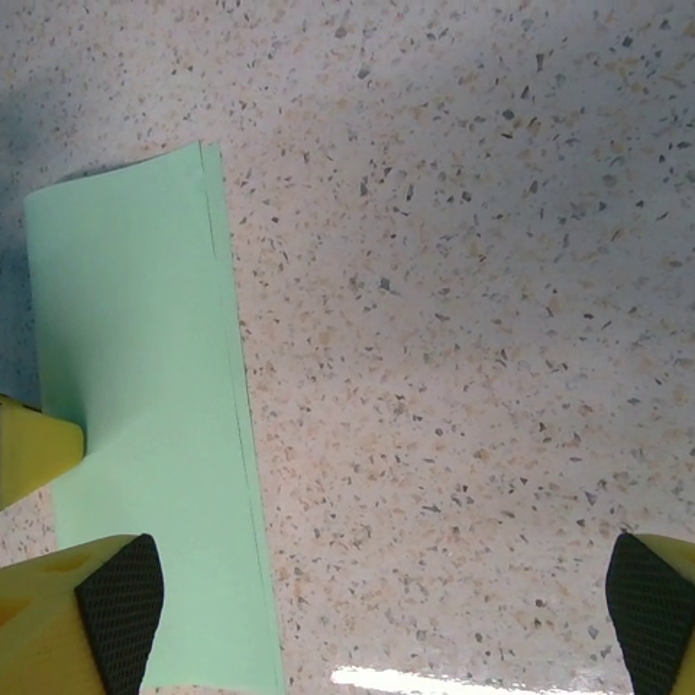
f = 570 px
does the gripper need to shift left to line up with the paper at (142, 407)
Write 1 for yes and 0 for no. 1
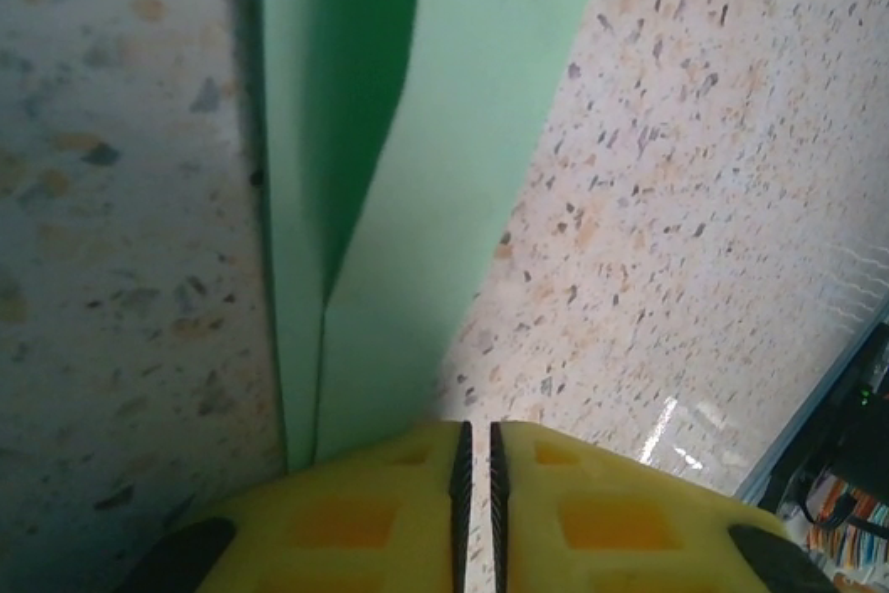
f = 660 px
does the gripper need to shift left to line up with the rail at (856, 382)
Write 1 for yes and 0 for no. 0
